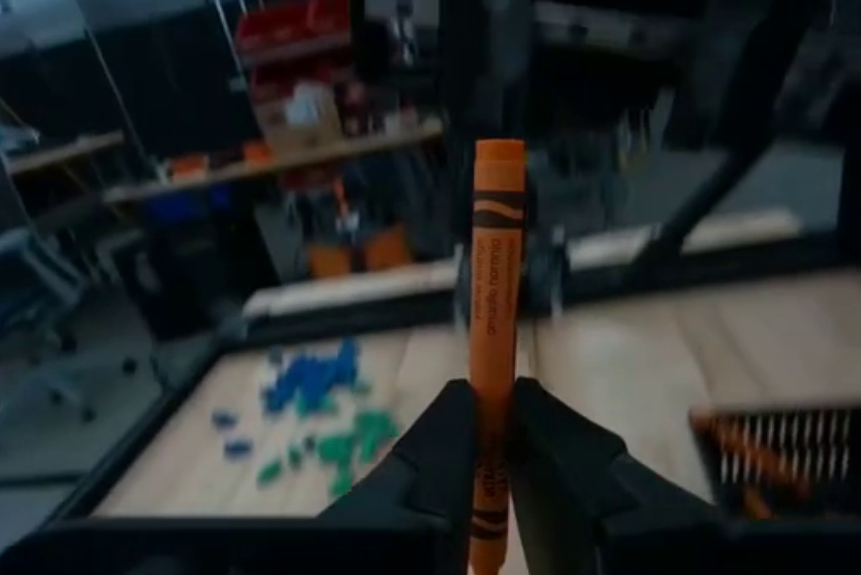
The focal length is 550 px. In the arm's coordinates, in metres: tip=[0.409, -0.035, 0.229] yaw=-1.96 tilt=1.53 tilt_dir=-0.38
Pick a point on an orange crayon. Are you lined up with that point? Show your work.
Orange crayon: at (493, 325)
Going straight down, the gripper lands at: (501, 408)
Error right in the picture ≈ 0.002 m
Error up in the picture ≈ -0.001 m
Picture right, in the arm's axes = (cos(yaw), sin(yaw)) = (cos(-1.96), sin(-1.96)) = (-0.379, -0.925)
Picture up, in the arm's axes = (-sin(yaw), cos(yaw)) = (0.925, -0.379)
Move = error right * picture right + error up * picture up = 0.002 * (-0.379, -0.925) + (-0.001) * (0.925, -0.379) = (-0.002, -0.001) m
Target = tip + move = (0.409, -0.035) + (-0.002, -0.001) = (0.407, -0.036) m
Length of the move = sqrt((-0.002)^2 + (-0.001)^2) = 0.002 m
Lined up (within 0.02 m)? 0.002 < 0.02, so yes
